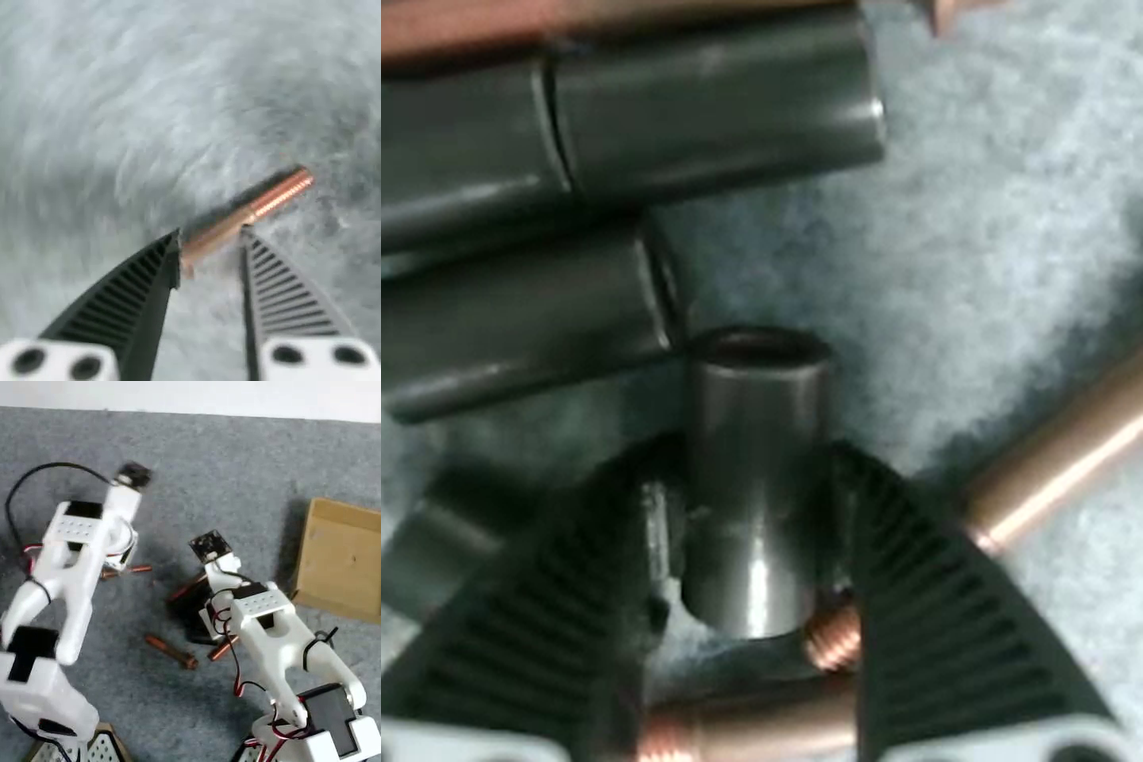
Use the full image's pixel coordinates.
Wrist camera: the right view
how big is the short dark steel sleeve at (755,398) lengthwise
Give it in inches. 1.4 in
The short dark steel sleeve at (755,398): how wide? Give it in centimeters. 1.6 cm
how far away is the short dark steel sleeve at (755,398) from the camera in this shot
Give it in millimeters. 98 mm
